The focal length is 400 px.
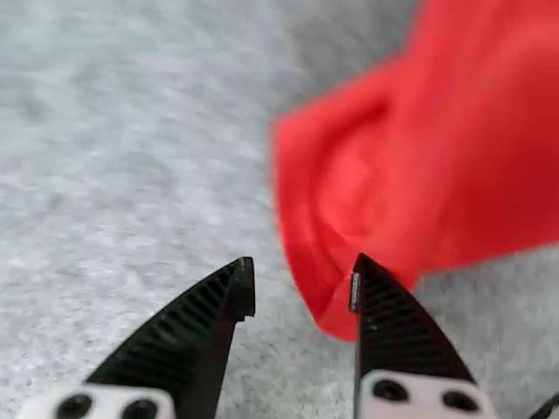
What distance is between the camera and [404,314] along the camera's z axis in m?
0.101

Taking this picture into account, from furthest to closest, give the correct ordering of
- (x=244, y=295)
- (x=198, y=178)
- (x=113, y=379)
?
(x=198, y=178) > (x=244, y=295) > (x=113, y=379)

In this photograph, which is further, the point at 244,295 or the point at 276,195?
the point at 276,195

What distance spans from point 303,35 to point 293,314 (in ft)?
0.382

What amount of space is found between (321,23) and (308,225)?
0.229 feet

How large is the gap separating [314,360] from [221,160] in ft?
0.352

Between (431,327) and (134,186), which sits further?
(134,186)

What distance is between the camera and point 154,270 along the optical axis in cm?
17.1

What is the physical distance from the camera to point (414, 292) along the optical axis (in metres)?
0.177

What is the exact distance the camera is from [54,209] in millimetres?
159

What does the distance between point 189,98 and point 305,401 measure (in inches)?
6.19

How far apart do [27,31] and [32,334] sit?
132mm

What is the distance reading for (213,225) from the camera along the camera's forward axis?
0.534 feet

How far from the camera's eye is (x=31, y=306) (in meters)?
0.178

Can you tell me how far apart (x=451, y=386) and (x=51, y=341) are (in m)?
0.178

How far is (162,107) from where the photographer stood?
0.473 ft

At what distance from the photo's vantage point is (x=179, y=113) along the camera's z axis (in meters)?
0.145

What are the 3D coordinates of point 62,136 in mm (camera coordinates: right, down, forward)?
(-77, -25, 148)

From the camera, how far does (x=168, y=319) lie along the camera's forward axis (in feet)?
0.329

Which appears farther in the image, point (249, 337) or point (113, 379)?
point (249, 337)

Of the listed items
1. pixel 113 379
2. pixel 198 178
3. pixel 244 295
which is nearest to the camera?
pixel 113 379

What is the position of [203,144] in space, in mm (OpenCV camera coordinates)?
(-24, -23, 149)

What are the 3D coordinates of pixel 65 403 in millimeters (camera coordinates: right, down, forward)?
(-37, 36, 72)
